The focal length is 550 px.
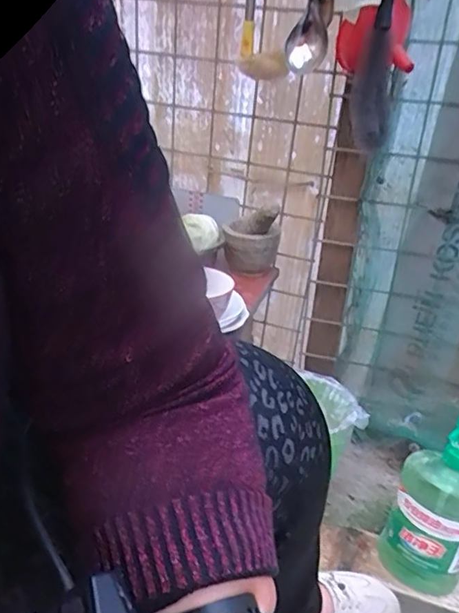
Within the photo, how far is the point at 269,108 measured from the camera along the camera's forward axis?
1050 millimetres

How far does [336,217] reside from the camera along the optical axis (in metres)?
1.070

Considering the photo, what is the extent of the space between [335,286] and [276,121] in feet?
1.091

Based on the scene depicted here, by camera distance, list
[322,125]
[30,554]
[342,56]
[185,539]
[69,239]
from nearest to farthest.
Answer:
[69,239] < [185,539] < [30,554] < [342,56] < [322,125]

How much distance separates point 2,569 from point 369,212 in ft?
2.909

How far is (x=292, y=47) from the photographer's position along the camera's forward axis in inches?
34.92

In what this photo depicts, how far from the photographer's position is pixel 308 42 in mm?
874

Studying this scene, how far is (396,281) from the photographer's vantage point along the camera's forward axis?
107.1 centimetres

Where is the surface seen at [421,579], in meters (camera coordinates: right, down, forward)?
(0.270, 0.384, 0.733)

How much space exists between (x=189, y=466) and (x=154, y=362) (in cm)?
4.9

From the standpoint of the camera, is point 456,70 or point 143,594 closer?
point 143,594

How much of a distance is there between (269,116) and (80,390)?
913 mm

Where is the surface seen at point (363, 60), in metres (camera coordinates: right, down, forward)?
(0.192, -0.348, 0.835)

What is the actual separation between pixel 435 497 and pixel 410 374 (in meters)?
0.480

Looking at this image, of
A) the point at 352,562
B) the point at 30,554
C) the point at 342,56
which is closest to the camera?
the point at 30,554

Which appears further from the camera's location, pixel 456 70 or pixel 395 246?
pixel 395 246

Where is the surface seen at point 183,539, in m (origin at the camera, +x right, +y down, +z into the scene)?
(-0.019, 0.098, 0.220)

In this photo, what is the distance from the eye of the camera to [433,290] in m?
1.068

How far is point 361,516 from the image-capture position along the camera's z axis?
0.985 meters

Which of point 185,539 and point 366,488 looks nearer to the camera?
point 185,539

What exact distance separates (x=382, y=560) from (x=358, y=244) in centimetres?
57.0

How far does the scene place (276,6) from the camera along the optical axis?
96.8 cm

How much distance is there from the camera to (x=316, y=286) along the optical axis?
1132mm
